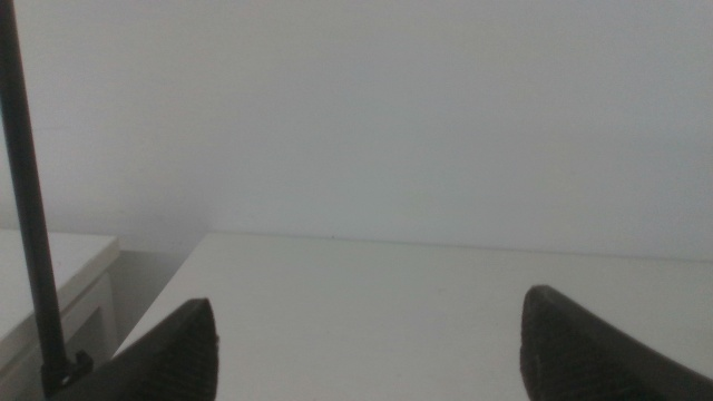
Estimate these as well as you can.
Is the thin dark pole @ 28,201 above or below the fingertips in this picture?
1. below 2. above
2
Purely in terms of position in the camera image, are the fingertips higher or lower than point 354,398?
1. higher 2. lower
1
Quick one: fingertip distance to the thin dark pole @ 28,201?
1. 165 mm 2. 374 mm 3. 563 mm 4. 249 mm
2
